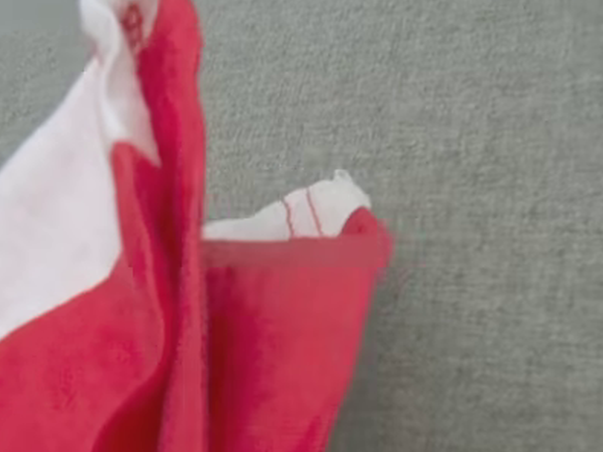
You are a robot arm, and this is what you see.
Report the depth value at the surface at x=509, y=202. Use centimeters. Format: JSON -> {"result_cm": 18.3}
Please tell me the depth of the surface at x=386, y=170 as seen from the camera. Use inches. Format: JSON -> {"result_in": 7.9}
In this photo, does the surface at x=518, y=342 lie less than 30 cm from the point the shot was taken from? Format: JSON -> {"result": true}
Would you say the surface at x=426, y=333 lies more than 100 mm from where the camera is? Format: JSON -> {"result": true}
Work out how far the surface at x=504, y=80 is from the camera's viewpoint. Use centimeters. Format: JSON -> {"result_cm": 20.8}
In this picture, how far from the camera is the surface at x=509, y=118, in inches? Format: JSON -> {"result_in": 7.9}
